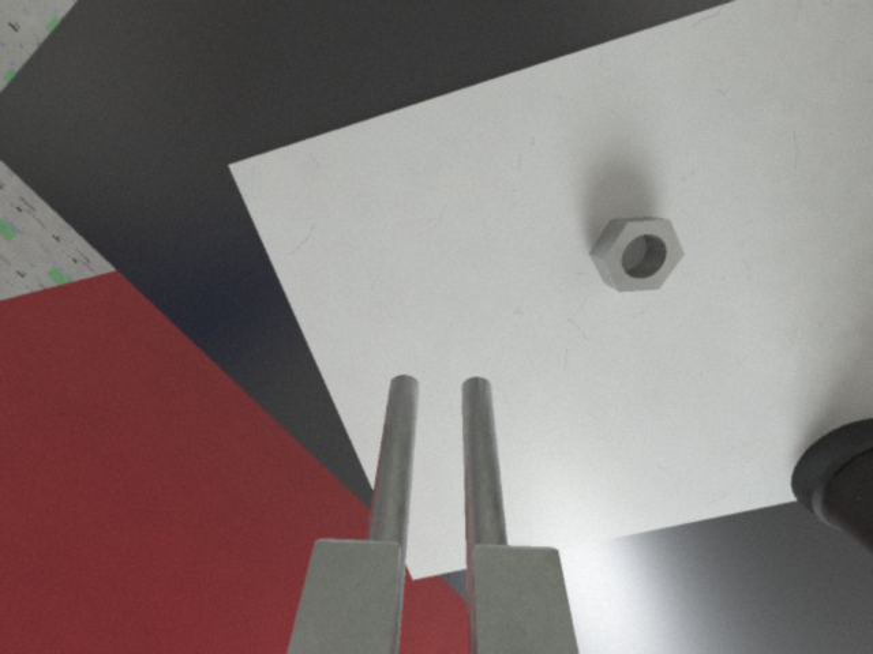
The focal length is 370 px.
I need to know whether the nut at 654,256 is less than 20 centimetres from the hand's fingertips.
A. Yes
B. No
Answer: A
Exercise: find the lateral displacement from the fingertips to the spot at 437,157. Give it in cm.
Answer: left: 0.5 centimetres
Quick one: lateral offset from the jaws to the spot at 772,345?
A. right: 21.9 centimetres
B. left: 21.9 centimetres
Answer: A
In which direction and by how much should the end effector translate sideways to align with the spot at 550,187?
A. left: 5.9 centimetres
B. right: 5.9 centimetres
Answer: B
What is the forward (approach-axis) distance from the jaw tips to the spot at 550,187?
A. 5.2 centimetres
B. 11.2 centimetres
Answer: B
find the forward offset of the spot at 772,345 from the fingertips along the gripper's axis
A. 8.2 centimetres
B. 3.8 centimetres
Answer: A
